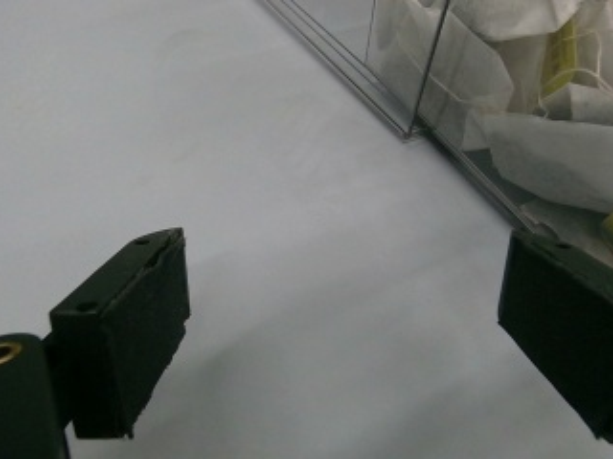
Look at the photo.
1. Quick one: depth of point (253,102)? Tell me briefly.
It's about 17.8 centimeters away.
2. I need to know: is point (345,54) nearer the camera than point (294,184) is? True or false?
false
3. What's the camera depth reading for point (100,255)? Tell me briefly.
Somewhere near 13.1 centimeters.
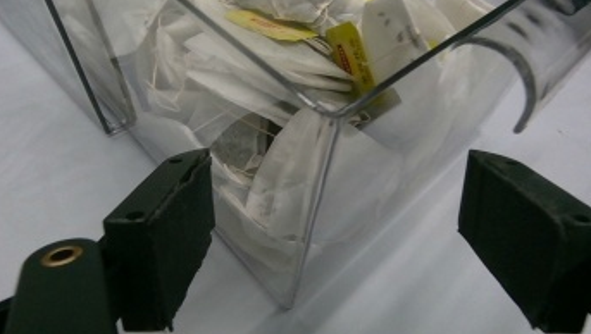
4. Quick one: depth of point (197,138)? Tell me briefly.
It's about 11.5 centimeters away.
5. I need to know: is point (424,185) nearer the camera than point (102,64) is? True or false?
false
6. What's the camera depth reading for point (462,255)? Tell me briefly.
Somewhere near 15.0 centimeters.
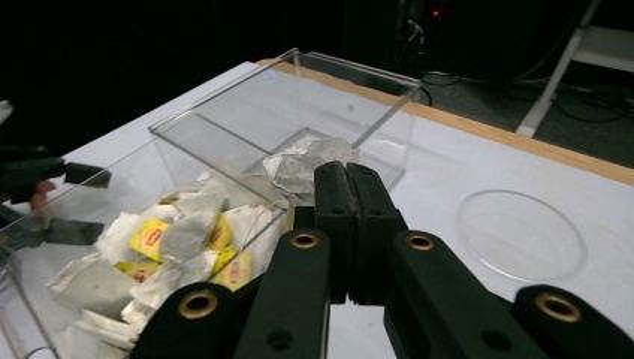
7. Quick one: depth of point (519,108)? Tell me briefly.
It's about 159.8 centimeters away.
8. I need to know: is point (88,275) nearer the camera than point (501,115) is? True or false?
true
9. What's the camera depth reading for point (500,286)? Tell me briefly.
Somewhere near 26.9 centimeters.
